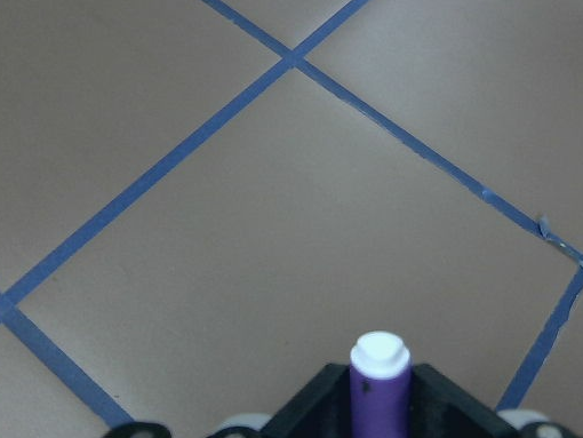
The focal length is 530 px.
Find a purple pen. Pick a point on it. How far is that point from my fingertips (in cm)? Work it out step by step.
Where the fingertips would meet: pixel (375, 384), depth: about 16.0 cm
Purple pen: pixel (381, 357), depth: about 13.1 cm
Forward = object depth - fingertip depth = 13.1 - 16.0 = -2.9 cm
Right of the fingertips: about -0.1 cm
Down from the fingertips: about -1.7 cm
Distance = sqrt(forward^2 + right^2 + down^2) = sqrt((-2.9)^2 + (-0.1)^2 + (-1.7)^2) = 3.4 cm
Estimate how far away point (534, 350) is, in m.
0.308
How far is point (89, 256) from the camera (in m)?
0.302
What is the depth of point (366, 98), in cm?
37.7
